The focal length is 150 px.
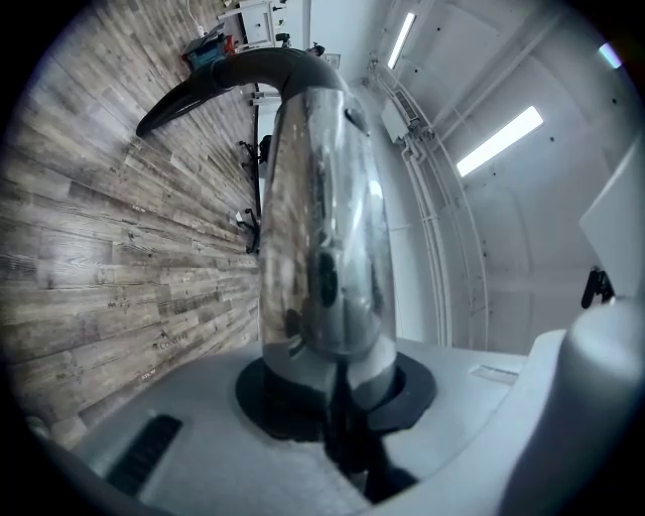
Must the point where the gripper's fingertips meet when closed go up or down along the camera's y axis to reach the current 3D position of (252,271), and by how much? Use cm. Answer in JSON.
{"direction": "down", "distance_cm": 17.5}

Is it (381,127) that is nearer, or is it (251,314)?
(251,314)

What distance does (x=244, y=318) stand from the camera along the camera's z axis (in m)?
1.593

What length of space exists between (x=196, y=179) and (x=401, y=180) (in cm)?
323.4

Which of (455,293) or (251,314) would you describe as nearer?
(251,314)

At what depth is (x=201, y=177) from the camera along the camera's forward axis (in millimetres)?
1028

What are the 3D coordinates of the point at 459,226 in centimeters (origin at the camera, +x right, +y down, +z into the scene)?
(212.6, -46.8, 192.6)

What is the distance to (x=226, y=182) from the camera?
1.489 metres

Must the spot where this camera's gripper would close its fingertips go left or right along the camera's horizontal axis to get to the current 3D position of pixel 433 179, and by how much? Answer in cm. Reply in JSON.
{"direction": "right", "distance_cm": 190.9}

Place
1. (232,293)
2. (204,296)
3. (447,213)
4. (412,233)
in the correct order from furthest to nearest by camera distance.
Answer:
(412,233), (447,213), (232,293), (204,296)

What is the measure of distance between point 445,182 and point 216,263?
3.337 m

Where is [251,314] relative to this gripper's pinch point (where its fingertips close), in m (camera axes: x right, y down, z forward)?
(-0.953, 0.718, 1.701)

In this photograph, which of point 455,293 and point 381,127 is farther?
point 381,127

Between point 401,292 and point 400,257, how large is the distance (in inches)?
24.66

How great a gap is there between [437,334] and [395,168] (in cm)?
317.1

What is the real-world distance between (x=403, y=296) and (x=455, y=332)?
1.231 m

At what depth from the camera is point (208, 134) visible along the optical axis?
3.392 ft

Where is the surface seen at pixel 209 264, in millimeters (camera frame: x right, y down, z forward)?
(-980, 74, 1125)

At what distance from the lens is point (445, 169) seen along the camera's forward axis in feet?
6.310

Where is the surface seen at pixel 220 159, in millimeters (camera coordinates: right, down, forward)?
(-1136, -1055, 1320)

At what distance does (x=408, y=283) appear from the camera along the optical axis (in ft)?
8.258

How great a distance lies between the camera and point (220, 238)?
4.392ft

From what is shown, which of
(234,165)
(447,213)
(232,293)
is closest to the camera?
(232,293)

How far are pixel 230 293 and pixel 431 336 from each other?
3075 millimetres

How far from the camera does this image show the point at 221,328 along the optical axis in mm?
1124

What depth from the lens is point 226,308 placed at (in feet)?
4.182

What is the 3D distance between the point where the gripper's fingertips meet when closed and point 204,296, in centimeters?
132.0
